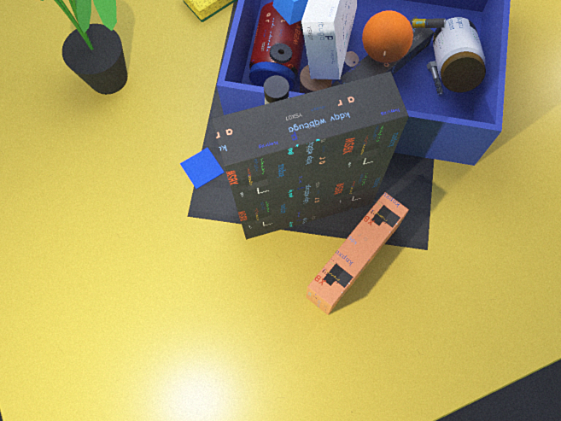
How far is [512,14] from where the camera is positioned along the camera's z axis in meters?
0.957

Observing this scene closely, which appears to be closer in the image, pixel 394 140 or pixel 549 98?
pixel 394 140

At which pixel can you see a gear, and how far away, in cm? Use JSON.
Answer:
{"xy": [277, 55], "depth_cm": 82.9}

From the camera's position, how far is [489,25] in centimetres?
88.6

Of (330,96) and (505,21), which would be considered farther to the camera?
(505,21)

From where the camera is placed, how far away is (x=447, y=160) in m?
0.866

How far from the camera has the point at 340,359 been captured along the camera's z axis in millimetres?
778

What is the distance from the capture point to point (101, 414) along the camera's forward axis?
76.2 centimetres

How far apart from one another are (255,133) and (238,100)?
25.0 centimetres

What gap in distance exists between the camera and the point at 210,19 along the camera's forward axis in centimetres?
96.3

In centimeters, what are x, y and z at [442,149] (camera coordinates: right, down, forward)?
(24.6, -9.2, 83.7)

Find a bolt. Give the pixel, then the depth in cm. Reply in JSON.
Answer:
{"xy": [435, 76], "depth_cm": 90.2}

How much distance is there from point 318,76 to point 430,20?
0.726ft

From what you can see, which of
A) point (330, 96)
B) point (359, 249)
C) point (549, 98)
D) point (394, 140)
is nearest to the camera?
point (330, 96)

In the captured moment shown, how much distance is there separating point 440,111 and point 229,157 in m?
0.462

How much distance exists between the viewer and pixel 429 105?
2.950 feet

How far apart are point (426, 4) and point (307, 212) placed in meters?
0.452

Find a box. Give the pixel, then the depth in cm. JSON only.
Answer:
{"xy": [328, 33], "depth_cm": 74.3}

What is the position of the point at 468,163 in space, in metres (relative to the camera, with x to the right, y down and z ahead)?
(0.295, -0.074, 0.864)

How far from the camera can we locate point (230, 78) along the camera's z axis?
0.822 m
